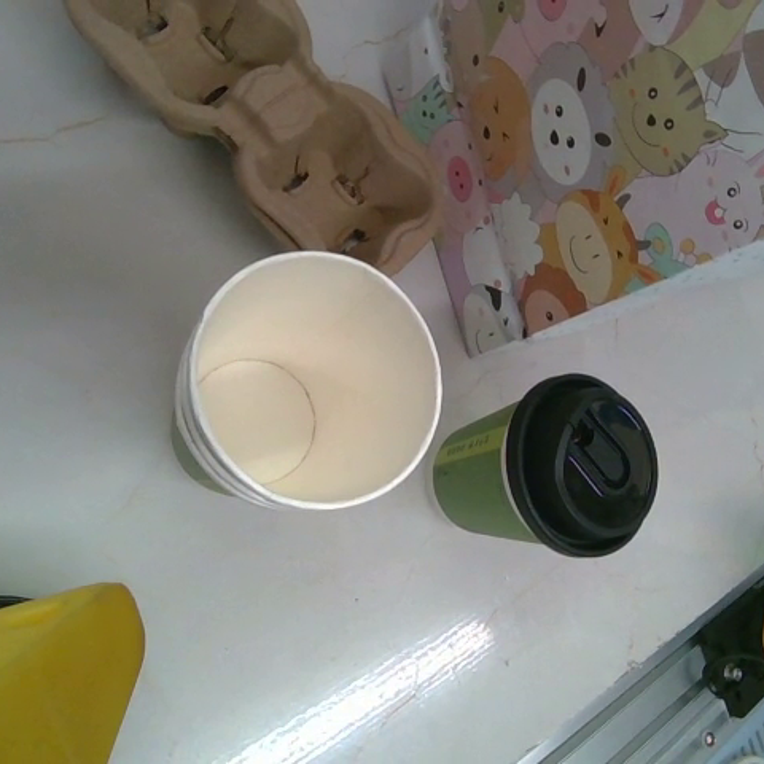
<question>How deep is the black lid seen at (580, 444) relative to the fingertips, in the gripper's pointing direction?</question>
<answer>18.0 centimetres.</answer>
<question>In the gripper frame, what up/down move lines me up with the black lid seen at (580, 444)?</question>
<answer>Down by 8.0 centimetres.</answer>
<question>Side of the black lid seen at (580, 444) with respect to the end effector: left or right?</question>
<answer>Right.</answer>
